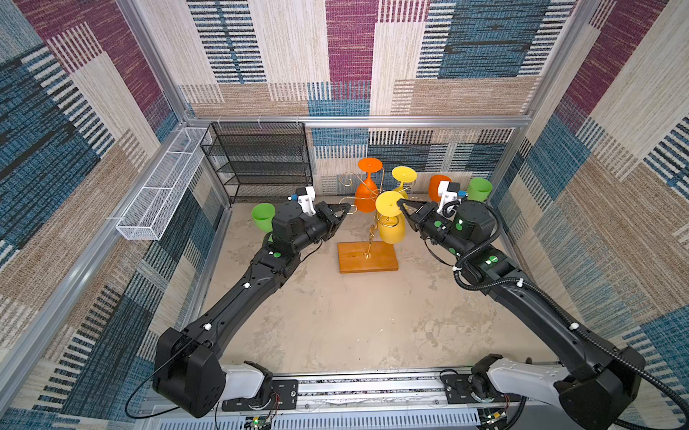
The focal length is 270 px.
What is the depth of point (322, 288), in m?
0.953
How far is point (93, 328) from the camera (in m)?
0.604
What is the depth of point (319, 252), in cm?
105.3
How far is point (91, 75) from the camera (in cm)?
61.0
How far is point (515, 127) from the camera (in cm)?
103.4
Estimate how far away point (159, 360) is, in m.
0.418
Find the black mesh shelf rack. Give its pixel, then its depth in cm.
(251, 158), 111.5 cm
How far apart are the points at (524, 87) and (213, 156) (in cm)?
116.4
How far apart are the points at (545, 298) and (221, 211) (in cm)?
121.2
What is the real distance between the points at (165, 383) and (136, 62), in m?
0.822
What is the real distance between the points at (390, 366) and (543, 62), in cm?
105.2
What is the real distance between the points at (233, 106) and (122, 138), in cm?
35.1
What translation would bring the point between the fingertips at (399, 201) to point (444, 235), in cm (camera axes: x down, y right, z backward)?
8.4, 8.2, 9.5
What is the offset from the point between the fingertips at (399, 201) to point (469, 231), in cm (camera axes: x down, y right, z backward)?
7.2, 10.3, 17.1
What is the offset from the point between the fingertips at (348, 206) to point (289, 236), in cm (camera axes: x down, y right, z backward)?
7.4, -12.5, 15.9
